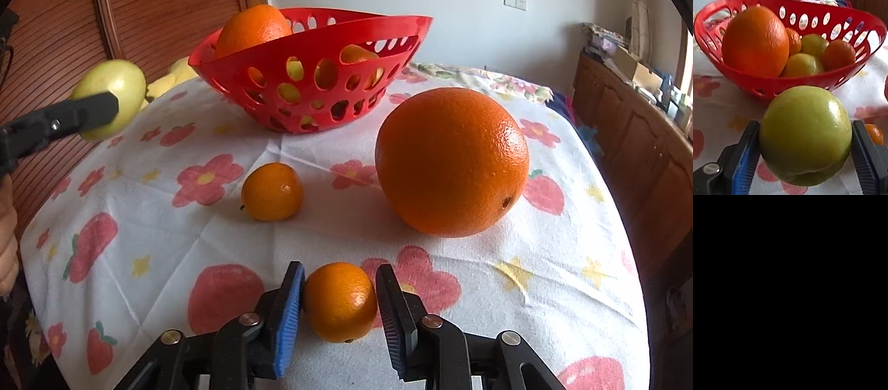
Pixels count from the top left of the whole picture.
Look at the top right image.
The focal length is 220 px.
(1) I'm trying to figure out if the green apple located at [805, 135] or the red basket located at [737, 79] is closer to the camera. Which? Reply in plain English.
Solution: The green apple, I think.
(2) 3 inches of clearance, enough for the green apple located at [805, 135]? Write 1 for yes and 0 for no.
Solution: 1
